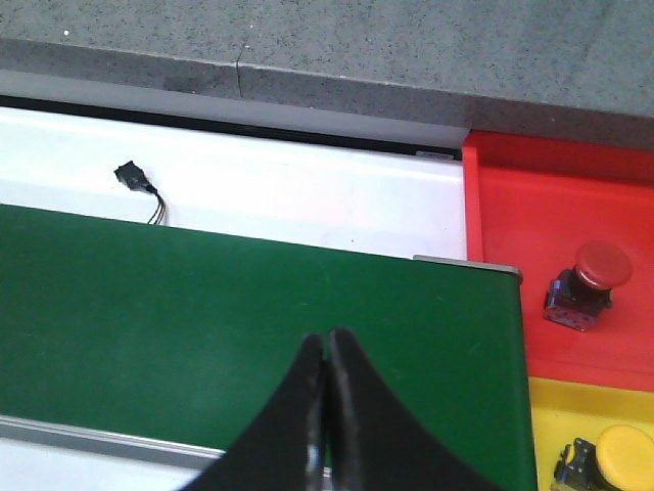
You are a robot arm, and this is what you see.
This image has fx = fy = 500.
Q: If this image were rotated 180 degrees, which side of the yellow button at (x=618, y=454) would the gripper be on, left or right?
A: right
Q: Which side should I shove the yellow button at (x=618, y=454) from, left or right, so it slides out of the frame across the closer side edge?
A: left
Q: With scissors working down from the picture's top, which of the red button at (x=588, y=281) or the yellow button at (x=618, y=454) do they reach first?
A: the red button
